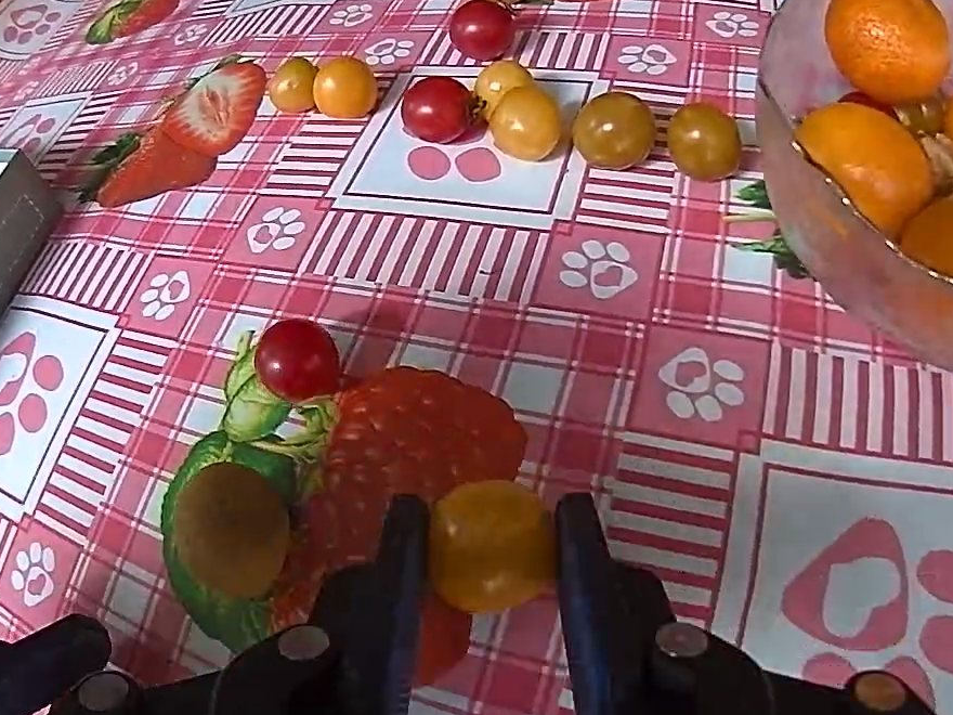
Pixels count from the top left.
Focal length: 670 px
With the small red tomato located at 295,358 as the fixed target, is the brown-green fruit located at 231,531 moved down or up in the image?
[A] down
[B] up
[B] up
Is the small red tomato located at 295,358 more than 3 cm wide from edge to edge?
[A] No
[B] Yes
[A] No
in this photo, which way does the small red tomato located at 295,358 have to slide to end up at the yellow tomato located at 492,551: right or left?
[A] left
[B] right
[B] right
To put the brown-green fruit located at 231,531 where the yellow tomato located at 492,551 is, should it go right or left in the photo?
[A] left
[B] right
[B] right
I need the image direction: is the small red tomato located at 295,358 up or down from the yellow tomato located at 492,551 in this shot?
[A] up
[B] down
[A] up
